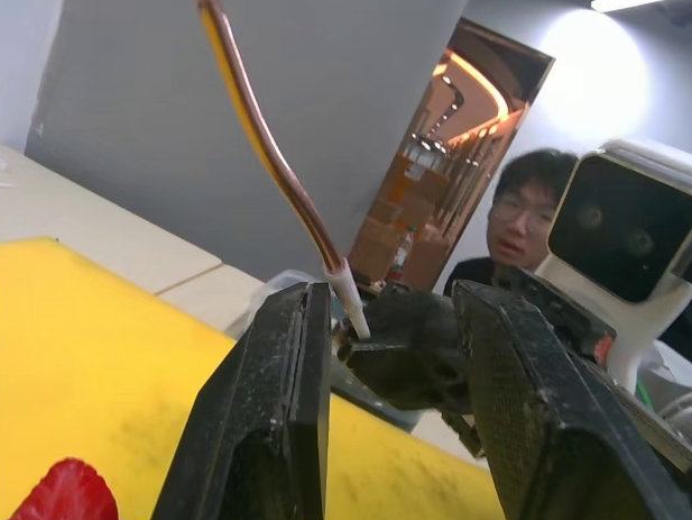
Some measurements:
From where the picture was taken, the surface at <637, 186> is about 5.4 inches away.
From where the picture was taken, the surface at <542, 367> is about 2.5 inches away.
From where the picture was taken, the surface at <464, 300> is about 3.7 inches away.
